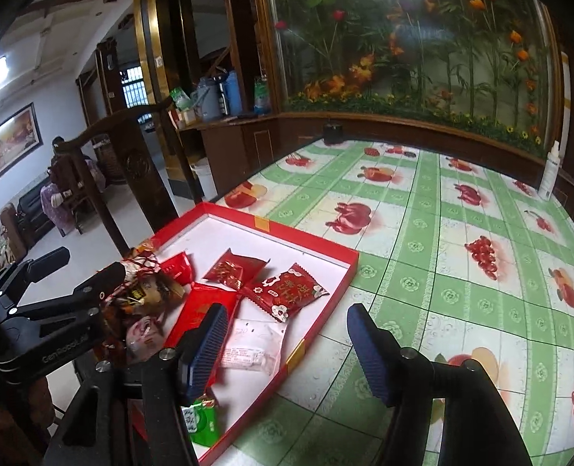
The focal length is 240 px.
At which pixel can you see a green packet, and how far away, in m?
[201,420], 0.122 m

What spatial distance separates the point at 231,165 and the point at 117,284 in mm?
1629

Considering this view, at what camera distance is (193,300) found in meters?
0.216

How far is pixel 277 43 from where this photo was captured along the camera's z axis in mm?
1164

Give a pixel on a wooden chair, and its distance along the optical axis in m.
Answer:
(126, 173), 0.583 m

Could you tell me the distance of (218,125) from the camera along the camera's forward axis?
1.495m

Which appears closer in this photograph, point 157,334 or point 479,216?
point 157,334

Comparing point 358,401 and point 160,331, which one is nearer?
point 358,401

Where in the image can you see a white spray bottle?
[550,173]

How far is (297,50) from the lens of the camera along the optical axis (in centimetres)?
116.0

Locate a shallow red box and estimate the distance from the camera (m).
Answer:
[320,246], 0.268 m

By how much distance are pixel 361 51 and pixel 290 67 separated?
1.582 feet

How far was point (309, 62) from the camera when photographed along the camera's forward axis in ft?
3.876

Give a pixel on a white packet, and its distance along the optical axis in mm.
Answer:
(255, 346), 177 mm

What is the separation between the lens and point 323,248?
0.267m

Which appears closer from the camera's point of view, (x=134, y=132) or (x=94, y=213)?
(x=134, y=132)

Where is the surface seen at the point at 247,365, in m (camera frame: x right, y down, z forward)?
(-0.032, 0.107, 0.168)

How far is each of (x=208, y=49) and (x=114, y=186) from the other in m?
3.414

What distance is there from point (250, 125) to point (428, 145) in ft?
3.589

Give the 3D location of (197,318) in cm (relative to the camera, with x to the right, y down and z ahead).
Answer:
(-8.3, 7.7, 19.5)

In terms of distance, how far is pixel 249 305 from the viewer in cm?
22.9

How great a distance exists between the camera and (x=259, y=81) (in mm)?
1343
